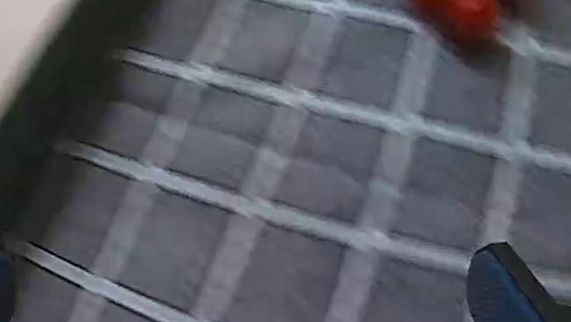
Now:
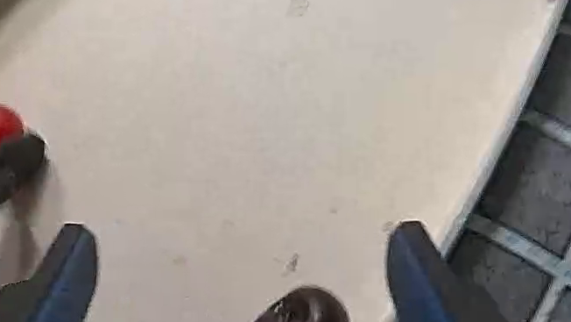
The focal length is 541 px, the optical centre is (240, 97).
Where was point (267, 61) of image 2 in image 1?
out of view
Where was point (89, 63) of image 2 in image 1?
out of view
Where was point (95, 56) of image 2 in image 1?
out of view
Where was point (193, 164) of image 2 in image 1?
out of view
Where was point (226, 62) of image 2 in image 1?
out of view
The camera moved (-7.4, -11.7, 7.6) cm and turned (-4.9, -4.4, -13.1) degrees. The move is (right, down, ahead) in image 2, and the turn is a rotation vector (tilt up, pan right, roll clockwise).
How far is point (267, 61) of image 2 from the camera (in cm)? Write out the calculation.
In image 1: out of view, so can't triangulate
Estimated depth ~ 19.0 cm
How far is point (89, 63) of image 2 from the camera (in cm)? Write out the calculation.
In image 1: out of view, so can't triangulate
Estimated depth ~ 20.2 cm
